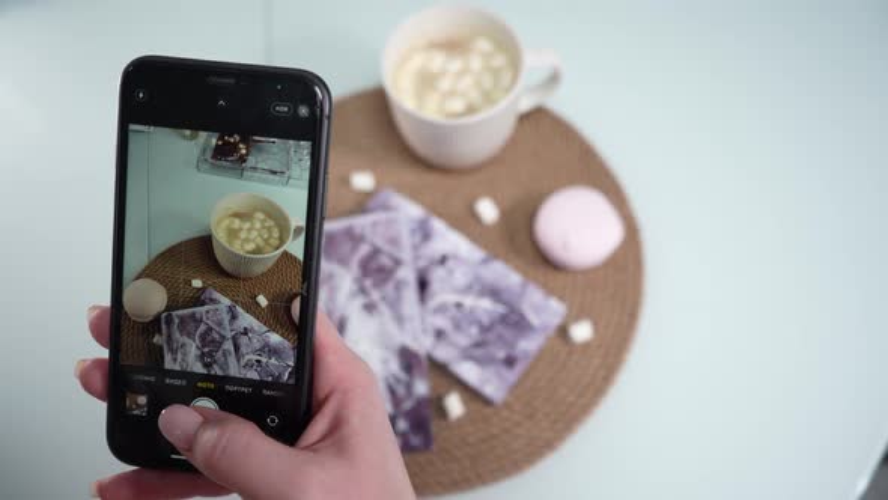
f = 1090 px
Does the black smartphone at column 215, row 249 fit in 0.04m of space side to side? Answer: nope
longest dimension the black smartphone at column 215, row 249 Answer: 0.147m
